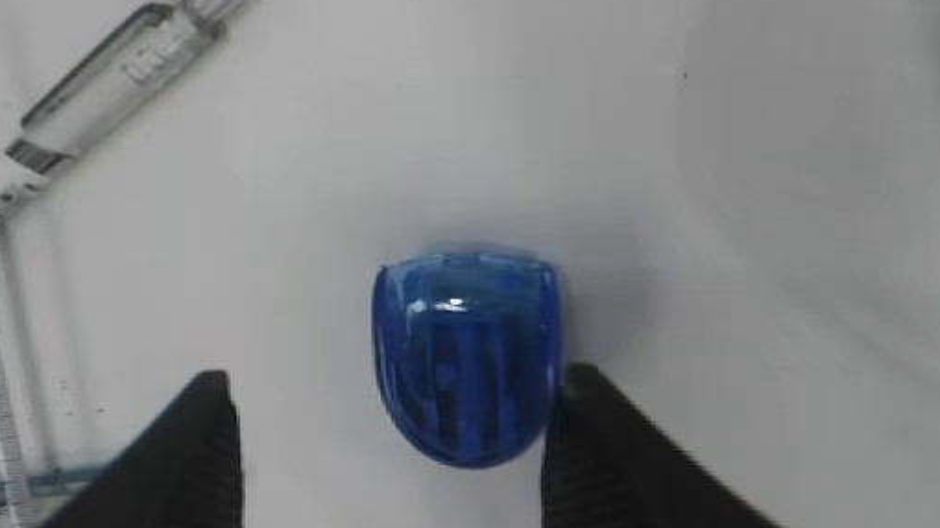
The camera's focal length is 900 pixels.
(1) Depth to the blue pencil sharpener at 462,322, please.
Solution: 17.4 centimeters.
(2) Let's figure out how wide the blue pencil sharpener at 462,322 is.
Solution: 3.6 centimeters.
